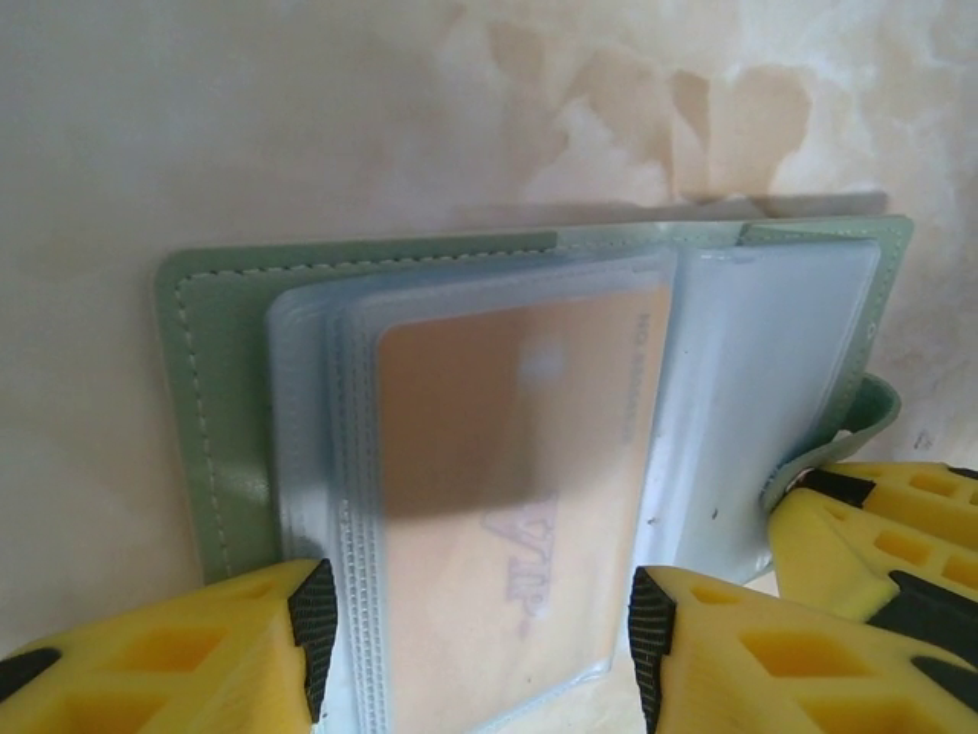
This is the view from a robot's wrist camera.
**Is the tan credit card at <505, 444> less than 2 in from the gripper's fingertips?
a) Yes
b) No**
a

